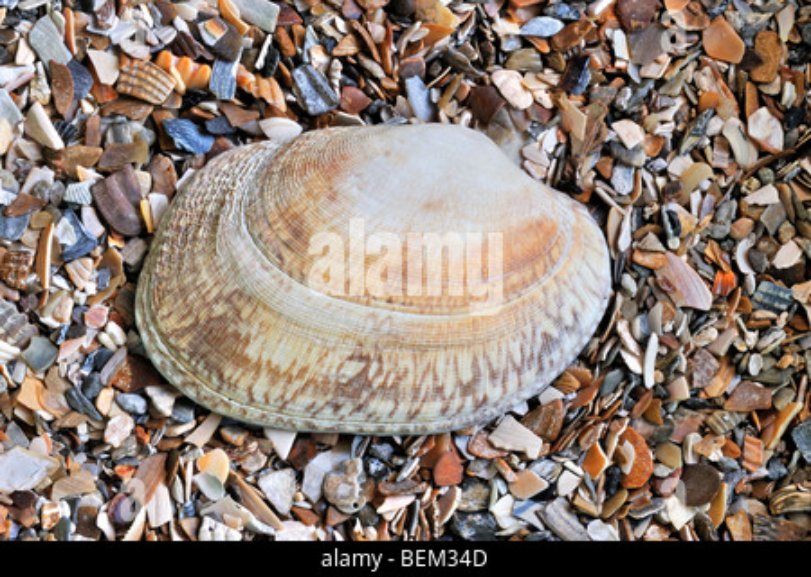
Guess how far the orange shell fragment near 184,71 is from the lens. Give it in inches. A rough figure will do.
6 inches.
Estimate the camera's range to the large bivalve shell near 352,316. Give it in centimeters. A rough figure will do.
14 centimeters.
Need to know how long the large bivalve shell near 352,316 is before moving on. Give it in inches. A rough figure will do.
2 inches.
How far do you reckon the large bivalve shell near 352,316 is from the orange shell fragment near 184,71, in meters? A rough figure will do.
0.03 meters.
